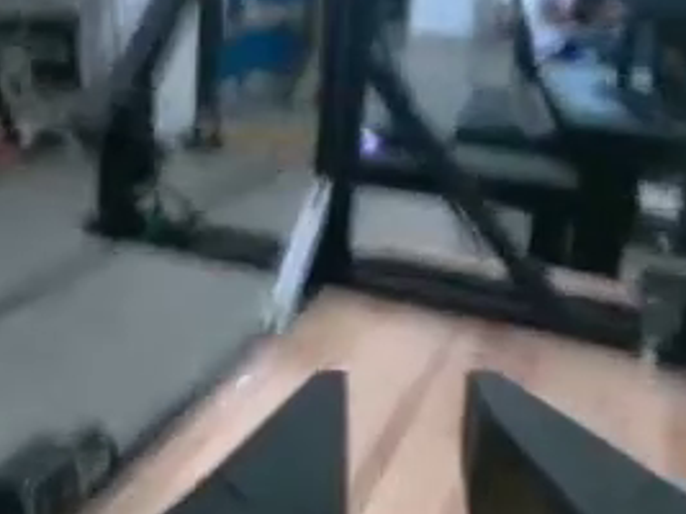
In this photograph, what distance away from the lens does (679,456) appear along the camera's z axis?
0.614m

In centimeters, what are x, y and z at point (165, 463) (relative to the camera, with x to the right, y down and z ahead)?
(-11.6, 13.6, 54.2)

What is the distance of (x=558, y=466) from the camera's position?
0.076 metres

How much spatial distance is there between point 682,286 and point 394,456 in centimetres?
32.6

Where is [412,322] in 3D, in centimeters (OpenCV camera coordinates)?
(6.7, 6.3, 79.8)

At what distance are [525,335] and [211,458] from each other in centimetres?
36.6

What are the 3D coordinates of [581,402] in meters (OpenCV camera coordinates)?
(0.196, 0.119, 0.679)

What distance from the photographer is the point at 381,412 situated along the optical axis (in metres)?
0.632

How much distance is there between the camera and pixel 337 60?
670 mm

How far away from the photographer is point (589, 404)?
2.216 ft

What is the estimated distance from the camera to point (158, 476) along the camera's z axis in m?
0.529

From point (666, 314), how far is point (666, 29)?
325 mm

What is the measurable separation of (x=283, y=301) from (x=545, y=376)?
242 mm

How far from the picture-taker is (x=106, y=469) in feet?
1.728

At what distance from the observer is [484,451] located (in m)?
0.091

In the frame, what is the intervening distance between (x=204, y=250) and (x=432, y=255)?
24.0cm

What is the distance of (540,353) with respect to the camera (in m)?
0.764
